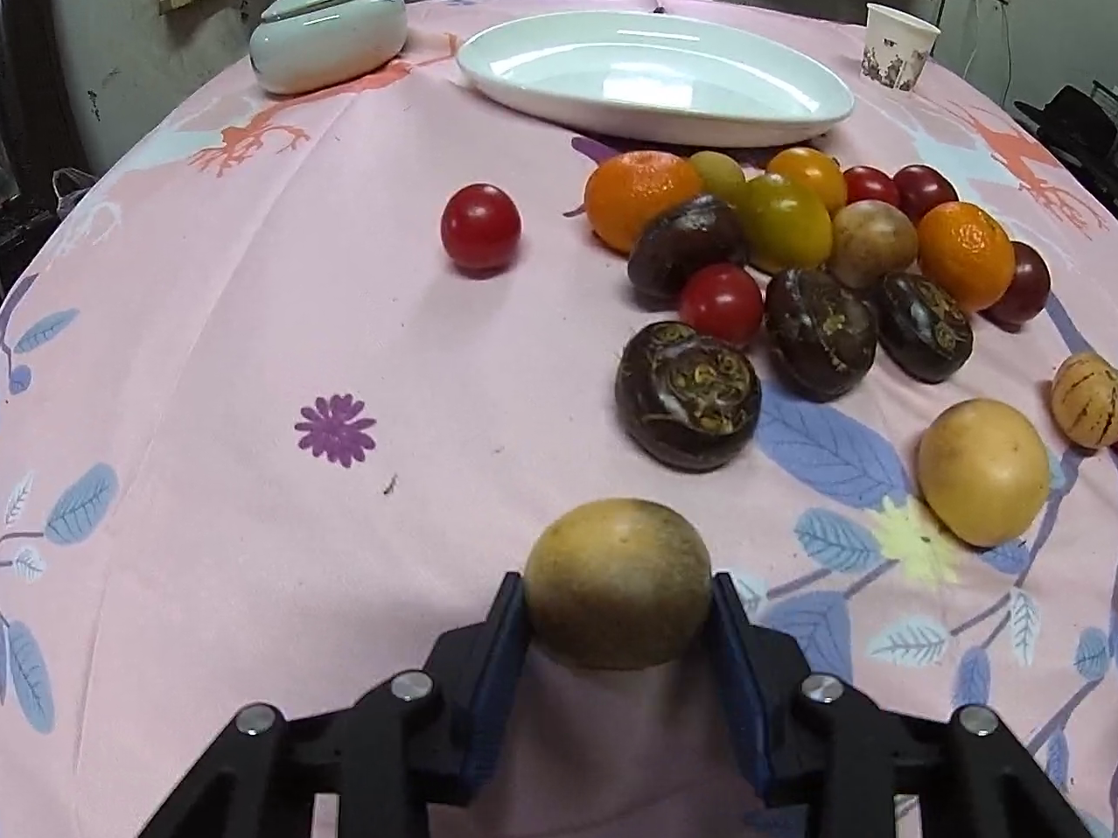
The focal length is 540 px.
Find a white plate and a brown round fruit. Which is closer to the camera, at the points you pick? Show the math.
White plate: at (681, 80), depth ≈ 30.9 cm
Brown round fruit: at (617, 578), depth ≈ 10.4 cm
Comparison: 10.4 < 30.9
Closer: brown round fruit
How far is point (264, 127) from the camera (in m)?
0.265
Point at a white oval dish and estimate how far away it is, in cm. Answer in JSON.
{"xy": [335, 29], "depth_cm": 27.0}
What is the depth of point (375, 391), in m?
0.155
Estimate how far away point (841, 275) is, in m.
0.196
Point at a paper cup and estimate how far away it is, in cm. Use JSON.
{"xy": [899, 41], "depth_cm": 32.2}
